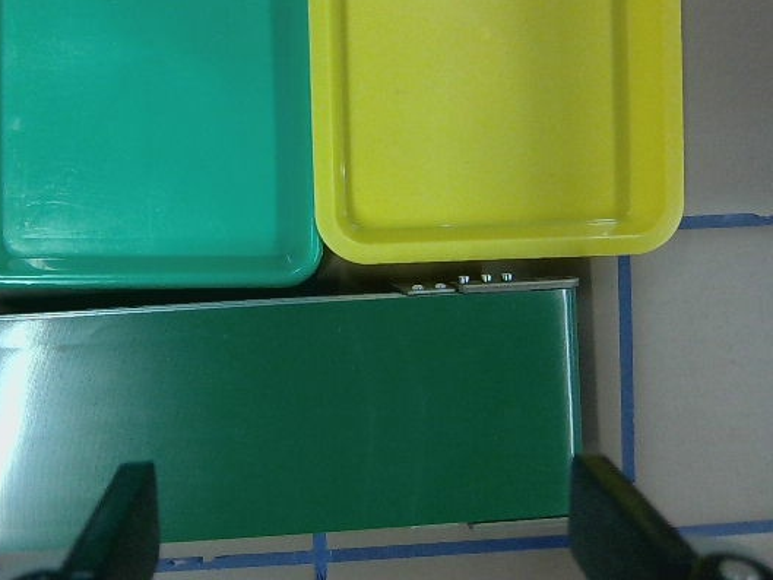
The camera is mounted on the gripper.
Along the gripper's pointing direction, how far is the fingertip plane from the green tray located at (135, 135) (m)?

0.346 m

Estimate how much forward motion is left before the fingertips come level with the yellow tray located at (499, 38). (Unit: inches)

14.3 in

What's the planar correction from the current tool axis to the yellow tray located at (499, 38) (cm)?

right by 13.0 cm, up by 16.9 cm

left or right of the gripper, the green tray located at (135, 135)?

left

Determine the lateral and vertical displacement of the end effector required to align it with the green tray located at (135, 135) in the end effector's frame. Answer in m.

left by 0.140 m, up by 0.096 m

